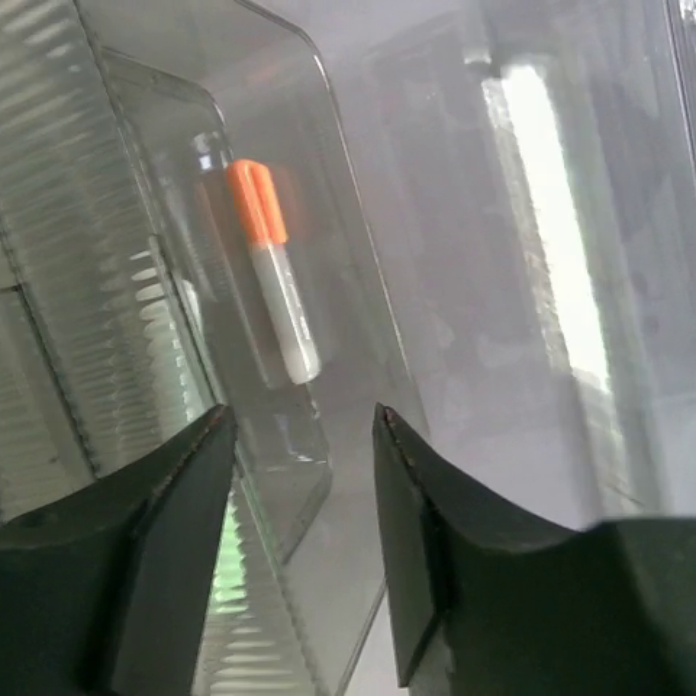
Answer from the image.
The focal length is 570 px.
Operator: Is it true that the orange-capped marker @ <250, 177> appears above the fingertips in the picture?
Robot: yes
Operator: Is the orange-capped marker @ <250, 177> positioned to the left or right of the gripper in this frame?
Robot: left
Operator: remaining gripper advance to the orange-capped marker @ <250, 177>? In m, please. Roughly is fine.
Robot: 0.18
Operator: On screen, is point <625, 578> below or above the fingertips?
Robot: below
